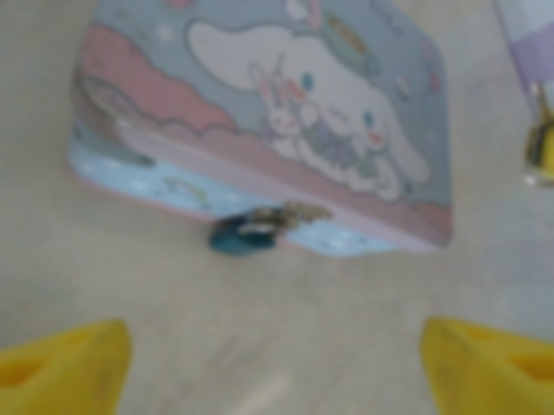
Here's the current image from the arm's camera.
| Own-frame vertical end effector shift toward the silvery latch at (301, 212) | up |
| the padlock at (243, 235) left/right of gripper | left |
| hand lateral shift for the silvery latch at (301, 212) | right 11 mm |
